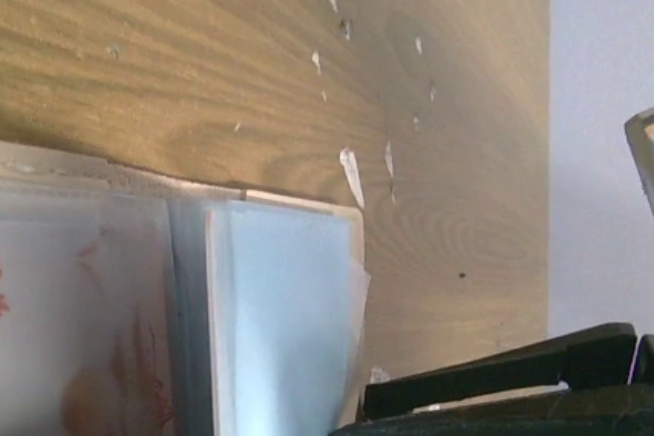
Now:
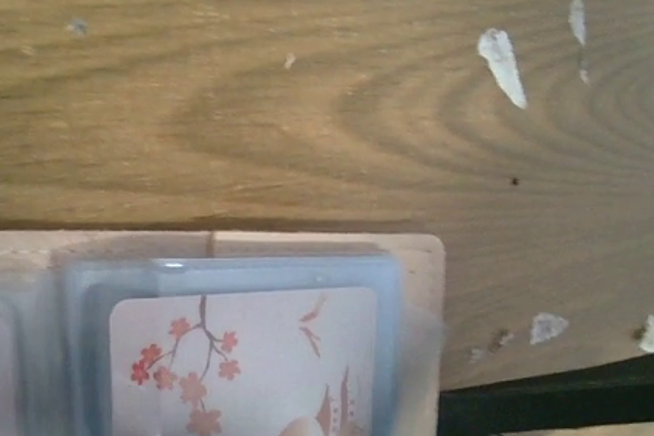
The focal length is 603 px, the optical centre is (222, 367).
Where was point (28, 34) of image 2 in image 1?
[81, 43]
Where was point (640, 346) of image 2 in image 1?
[429, 408]
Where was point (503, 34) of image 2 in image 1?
[352, 154]
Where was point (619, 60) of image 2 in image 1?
[410, 194]
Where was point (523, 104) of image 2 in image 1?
[363, 205]
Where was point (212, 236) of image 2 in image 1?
moved
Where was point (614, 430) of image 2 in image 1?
out of view
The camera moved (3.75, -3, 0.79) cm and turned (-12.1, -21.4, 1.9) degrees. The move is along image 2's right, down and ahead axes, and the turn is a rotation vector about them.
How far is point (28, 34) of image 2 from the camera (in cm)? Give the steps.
In image 1: (81, 43)
Lens distortion: small
Corrected for the turn = (81, 43) rotated by (12.1, 21.4, -1.9) degrees = (292, -134)
Disparity in x = 292 - 28 = 264 px
Pixels from centre = 292 - 222 = 70 px
Depth = (focal length * move right - pixels from centre * move ahead) / disparity = (603 * 3.75 - 70 * 0.79) / 264 = (2261.25 - 55.3) / 264 = 2205.95 / 264 = 8.4 cm
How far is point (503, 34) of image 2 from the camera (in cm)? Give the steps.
In image 1: (352, 154)
Lens distortion: small
Corrected for the turn = (352, 154) rotated by (12.1, 21.4, -1.9) degrees = (646, -73)
Disparity in x = 646 - 503 = 143 px
Pixels from centre = 646 - 222 = 424 px
Depth = (focal length * move right - pixels from centre * move ahead) / disparity = (603 * 3.75 - 424 * 0.79) / 143 = (2261.25 - 334.96) / 143 = 1926.29 / 143 = 13.5 cm
